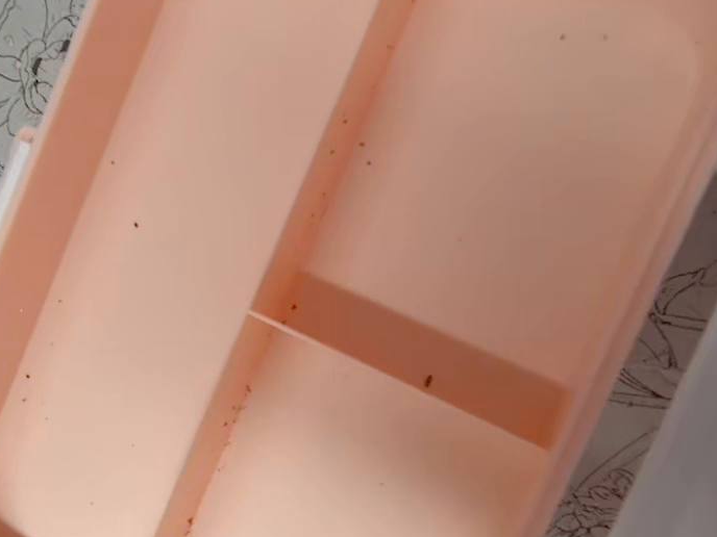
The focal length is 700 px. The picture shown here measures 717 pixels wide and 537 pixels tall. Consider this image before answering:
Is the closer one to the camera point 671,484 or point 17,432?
point 671,484

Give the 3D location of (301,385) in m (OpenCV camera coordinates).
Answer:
(-0.016, 0.029, 0.187)

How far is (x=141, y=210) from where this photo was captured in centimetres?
20.7

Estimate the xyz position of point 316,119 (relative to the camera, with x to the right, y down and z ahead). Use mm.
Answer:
(-14, -38, 202)

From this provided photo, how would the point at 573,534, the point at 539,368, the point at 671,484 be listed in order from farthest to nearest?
1. the point at 573,534
2. the point at 539,368
3. the point at 671,484

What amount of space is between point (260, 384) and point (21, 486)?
0.085 meters

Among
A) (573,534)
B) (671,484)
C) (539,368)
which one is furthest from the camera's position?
(573,534)

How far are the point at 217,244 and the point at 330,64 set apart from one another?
5.5 centimetres

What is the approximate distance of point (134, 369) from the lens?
200 millimetres

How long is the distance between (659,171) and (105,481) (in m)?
0.162

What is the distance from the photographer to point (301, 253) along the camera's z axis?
0.194 meters

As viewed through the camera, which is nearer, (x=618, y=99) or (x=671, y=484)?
(x=671, y=484)

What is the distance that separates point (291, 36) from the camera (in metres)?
0.208

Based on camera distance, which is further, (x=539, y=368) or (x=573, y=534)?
(x=573, y=534)

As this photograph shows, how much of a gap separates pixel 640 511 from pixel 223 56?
153mm

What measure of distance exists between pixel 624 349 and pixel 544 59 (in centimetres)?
7.4

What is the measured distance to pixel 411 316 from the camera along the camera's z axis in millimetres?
190

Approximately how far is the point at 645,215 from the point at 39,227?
0.515ft

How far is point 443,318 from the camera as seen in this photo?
18.9cm

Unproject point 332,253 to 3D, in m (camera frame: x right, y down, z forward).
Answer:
(-0.009, -0.003, 0.196)

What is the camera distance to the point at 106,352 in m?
0.202

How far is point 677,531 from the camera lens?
158mm

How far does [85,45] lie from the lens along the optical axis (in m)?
0.193
